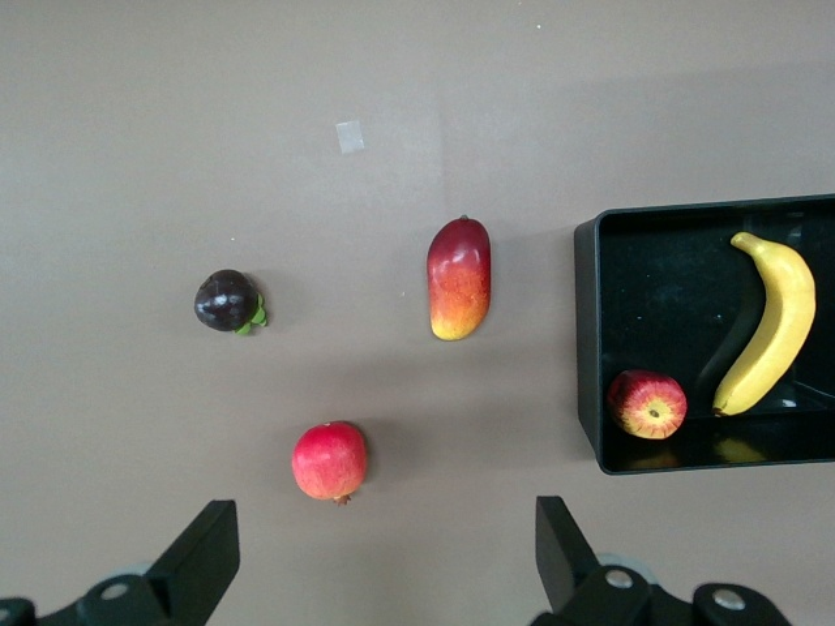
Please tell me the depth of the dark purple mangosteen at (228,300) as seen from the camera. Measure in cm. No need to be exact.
About 49 centimetres from the camera.

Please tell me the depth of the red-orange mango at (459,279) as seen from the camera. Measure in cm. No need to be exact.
About 48 centimetres from the camera.

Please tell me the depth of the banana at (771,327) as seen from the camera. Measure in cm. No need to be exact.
About 51 centimetres from the camera.

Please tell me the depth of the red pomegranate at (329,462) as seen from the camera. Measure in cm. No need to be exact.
About 50 centimetres from the camera.

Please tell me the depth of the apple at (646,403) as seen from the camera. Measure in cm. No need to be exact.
About 49 centimetres from the camera.

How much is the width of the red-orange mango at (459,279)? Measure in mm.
Best guess: 62 millimetres.

